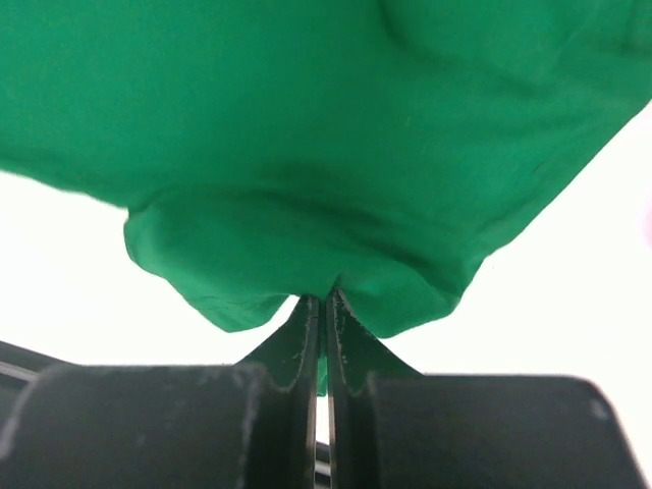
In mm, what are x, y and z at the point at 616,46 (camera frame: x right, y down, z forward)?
(139, -98, 184)

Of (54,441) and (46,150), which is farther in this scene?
(46,150)

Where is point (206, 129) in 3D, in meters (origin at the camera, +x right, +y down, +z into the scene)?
(-0.062, -0.064, 0.205)

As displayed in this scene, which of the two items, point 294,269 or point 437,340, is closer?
point 294,269

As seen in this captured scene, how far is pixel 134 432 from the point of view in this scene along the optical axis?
30mm

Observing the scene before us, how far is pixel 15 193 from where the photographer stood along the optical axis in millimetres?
231

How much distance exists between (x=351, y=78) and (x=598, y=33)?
0.118 m

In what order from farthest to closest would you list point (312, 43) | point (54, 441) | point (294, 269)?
point (294, 269) > point (312, 43) > point (54, 441)

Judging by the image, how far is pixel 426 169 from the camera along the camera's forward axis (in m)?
0.208

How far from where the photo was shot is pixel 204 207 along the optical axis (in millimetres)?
219

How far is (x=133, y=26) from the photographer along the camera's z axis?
18.5 centimetres

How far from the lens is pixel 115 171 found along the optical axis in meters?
0.217

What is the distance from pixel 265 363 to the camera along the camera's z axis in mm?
79

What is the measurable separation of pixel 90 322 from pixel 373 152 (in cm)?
21.4

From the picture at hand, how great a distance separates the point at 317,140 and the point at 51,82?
0.453ft

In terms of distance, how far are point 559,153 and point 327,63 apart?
0.131 m

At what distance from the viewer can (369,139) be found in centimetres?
20.5

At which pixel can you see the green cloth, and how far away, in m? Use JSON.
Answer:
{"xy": [306, 153], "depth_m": 0.209}
